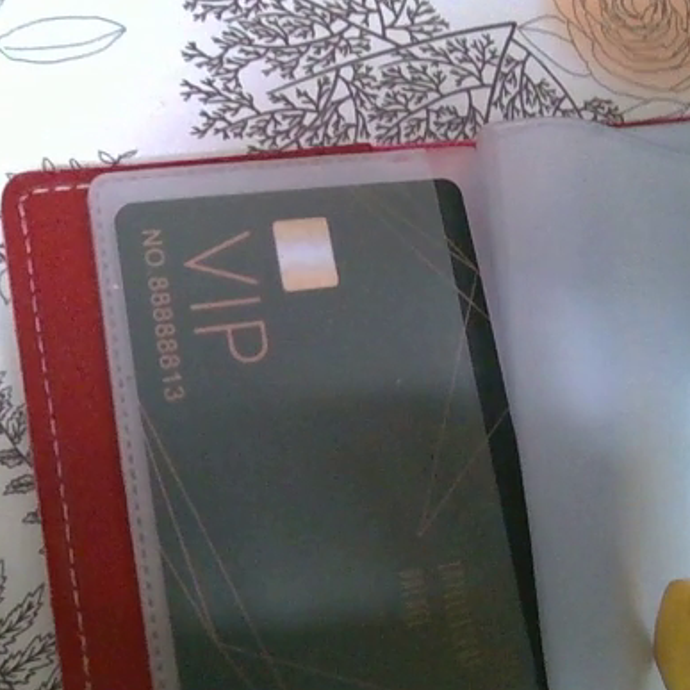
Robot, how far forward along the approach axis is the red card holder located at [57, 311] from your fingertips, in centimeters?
Around 2.1 cm.

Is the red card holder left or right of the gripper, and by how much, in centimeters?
3.6 cm left.

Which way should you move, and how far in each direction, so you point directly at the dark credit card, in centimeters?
0.3 cm right, 1.5 cm up.

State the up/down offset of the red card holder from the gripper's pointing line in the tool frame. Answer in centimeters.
3.6 cm up.

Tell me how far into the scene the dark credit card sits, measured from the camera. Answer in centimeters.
Around 10.0 cm.

